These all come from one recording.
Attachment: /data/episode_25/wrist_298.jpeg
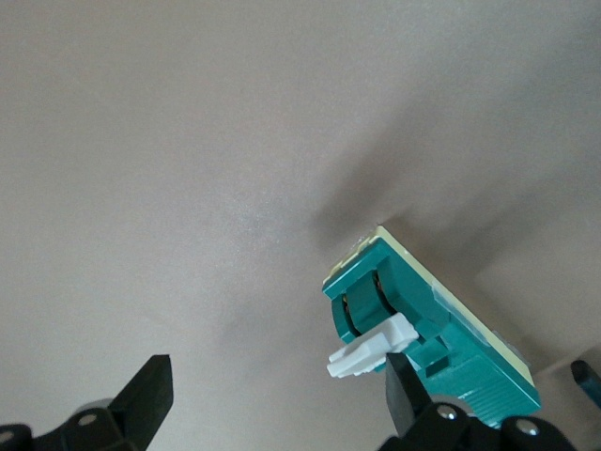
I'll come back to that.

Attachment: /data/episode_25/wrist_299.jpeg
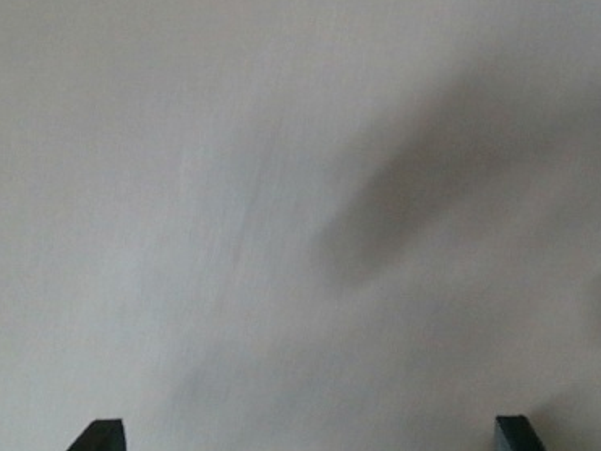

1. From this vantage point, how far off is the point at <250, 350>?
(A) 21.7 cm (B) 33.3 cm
(A) 21.7 cm
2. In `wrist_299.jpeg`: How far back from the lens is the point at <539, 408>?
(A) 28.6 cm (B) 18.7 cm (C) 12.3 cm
(B) 18.7 cm
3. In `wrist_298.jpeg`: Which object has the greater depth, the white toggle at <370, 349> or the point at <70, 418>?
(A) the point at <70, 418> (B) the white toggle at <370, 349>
(B) the white toggle at <370, 349>
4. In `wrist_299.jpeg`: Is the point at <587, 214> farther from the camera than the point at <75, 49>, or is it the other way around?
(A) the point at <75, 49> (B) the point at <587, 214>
(A) the point at <75, 49>
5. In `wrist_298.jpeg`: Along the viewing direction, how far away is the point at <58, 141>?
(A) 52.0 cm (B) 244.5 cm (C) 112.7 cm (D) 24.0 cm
(D) 24.0 cm
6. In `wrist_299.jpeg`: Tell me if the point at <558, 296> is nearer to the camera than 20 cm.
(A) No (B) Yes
(B) Yes
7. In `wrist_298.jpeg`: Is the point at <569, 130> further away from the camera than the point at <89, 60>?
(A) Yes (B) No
(B) No
